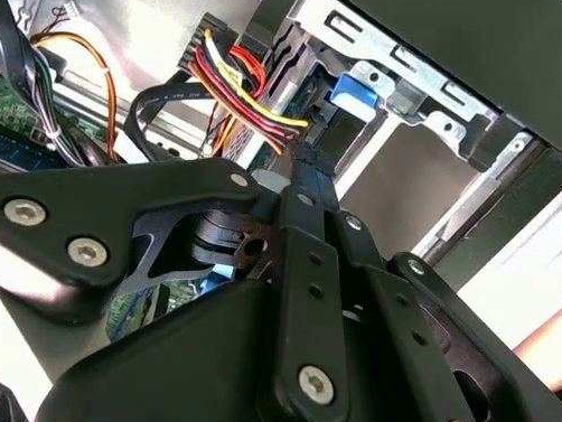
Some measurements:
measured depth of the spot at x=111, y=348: 6 centimeters
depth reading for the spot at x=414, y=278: 11 centimeters
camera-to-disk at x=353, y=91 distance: 16 centimeters
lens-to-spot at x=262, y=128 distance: 16 centimeters
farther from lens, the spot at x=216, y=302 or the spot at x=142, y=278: the spot at x=142, y=278
